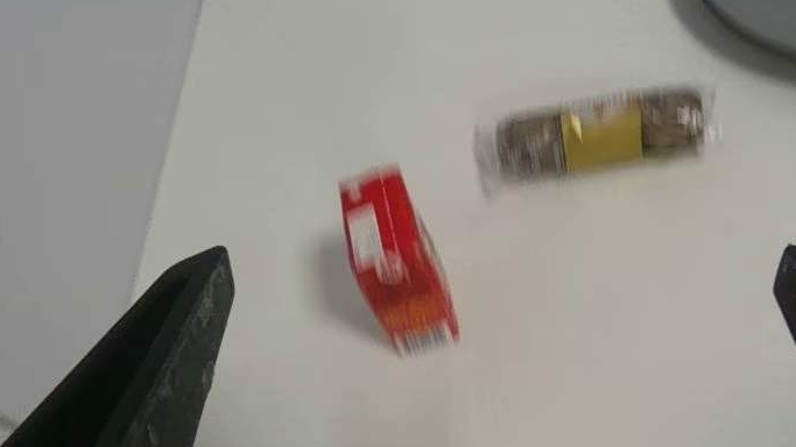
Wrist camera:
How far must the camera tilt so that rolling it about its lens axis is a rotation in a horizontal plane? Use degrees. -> 38
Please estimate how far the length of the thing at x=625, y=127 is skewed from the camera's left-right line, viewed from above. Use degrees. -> 8
